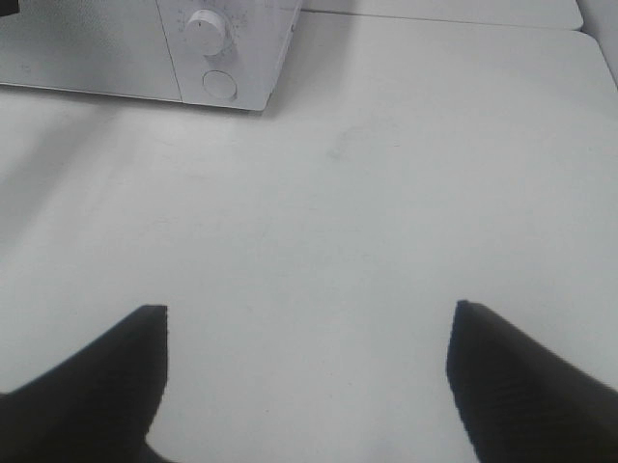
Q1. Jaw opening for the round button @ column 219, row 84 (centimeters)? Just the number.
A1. 3.5

